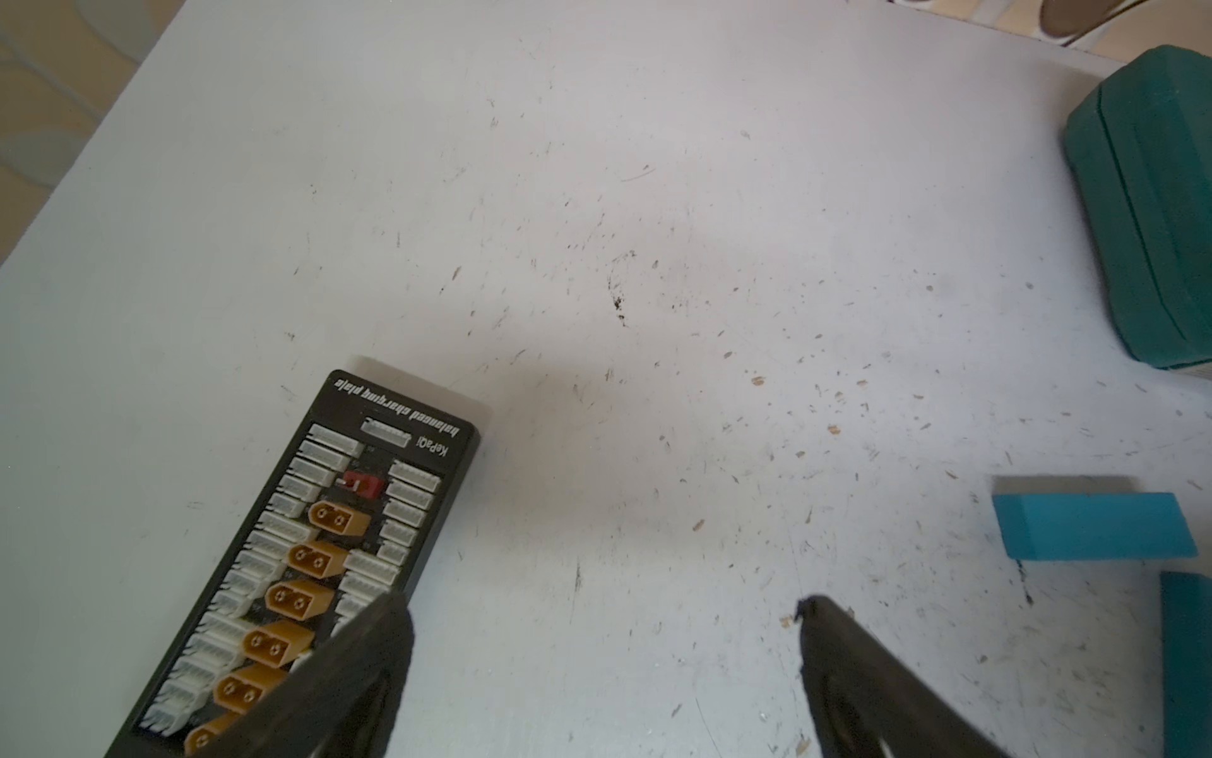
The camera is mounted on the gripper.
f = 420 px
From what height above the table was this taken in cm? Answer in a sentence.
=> The camera is at 20.9 cm.
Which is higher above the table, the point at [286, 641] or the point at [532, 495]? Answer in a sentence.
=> The point at [286, 641] is higher.
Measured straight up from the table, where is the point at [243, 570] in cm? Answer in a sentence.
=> Its height is 1.7 cm.
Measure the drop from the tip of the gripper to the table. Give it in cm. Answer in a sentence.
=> The tips are 10.3 cm up.
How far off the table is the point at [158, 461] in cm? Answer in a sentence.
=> It's 0.0 cm up.
